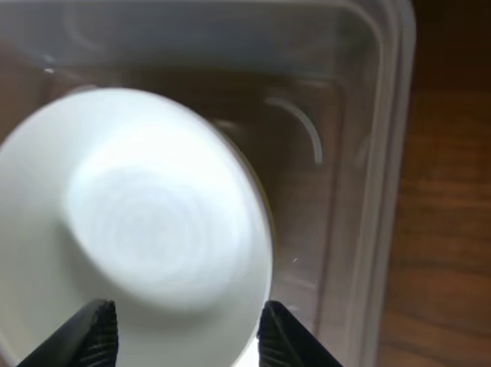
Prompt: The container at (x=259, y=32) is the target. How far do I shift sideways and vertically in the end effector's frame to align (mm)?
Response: Right: 29 mm / up: 52 mm

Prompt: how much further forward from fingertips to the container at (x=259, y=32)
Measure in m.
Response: Around 0.102 m

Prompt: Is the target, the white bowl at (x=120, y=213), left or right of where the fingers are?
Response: Left

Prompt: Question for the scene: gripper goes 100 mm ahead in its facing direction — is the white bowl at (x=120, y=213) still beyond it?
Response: No

